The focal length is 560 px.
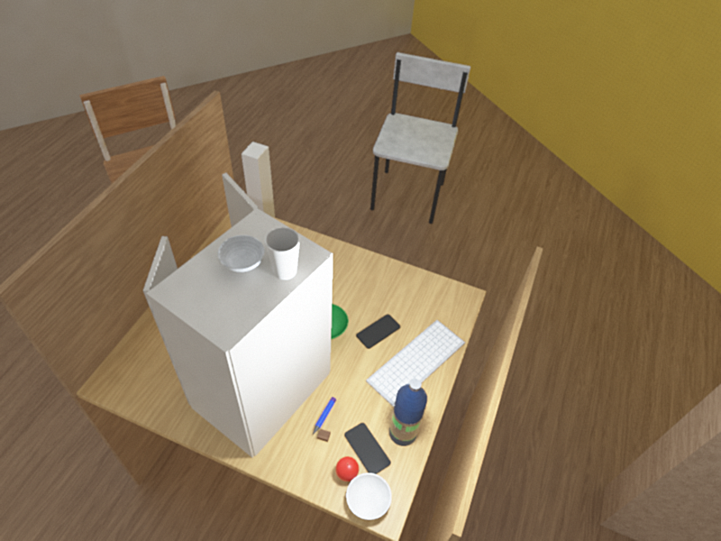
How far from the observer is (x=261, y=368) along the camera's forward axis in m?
1.385

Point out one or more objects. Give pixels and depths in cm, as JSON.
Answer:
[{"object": "marker", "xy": [324, 414], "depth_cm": 173.4}, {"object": "phone", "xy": [367, 448], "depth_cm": 168.1}, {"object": "cup", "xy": [283, 259], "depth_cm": 127.0}, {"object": "bowl", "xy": [241, 252], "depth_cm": 138.2}]

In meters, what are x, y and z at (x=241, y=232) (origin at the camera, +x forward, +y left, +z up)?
(1.433, 0.307, 0.099)

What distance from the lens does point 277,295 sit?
1309 mm

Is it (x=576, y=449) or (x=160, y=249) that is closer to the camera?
(x=160, y=249)

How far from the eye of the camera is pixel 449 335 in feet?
6.391

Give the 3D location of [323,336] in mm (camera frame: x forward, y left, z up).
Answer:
(1628, 109, -194)

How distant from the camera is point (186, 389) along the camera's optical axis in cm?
163.3

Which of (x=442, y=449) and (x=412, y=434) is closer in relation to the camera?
(x=412, y=434)

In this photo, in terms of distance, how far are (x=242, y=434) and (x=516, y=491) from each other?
56.79 inches

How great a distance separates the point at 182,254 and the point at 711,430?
6.092ft

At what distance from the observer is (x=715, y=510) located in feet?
6.386

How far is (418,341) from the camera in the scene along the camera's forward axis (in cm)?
192.7

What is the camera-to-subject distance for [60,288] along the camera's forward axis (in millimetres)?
1537

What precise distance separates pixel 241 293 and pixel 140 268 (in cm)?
71.2

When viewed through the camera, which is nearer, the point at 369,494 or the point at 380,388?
the point at 369,494

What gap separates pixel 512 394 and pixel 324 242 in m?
1.259

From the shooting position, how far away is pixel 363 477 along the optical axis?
1.608 metres
